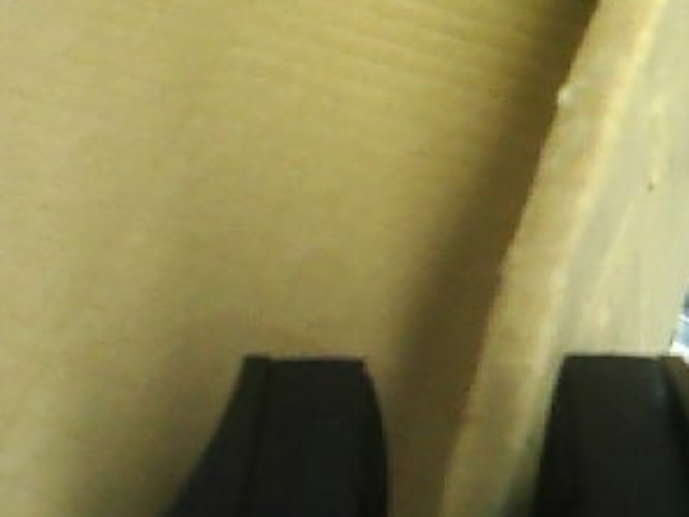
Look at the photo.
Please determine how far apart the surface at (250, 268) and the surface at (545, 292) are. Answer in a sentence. The distance separating the surface at (250, 268) and the surface at (545, 292) is roughly 21.2 cm.
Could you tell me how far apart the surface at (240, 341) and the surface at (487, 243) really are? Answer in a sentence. From the surface at (240, 341) to the surface at (487, 243) it is 6.8 cm.
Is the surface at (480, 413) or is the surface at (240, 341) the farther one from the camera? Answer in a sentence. Of the two, the surface at (480, 413) and the surface at (240, 341), the farther is the surface at (240, 341).
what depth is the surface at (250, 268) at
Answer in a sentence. The photo places the surface at (250, 268) at a depth of 30.9 cm.
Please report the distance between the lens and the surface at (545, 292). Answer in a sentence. The camera sees the surface at (545, 292) at a depth of 10.2 cm.
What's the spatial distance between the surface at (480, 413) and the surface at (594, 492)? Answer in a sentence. Measured point to point, the surface at (480, 413) and the surface at (594, 492) are 1.1 cm apart.
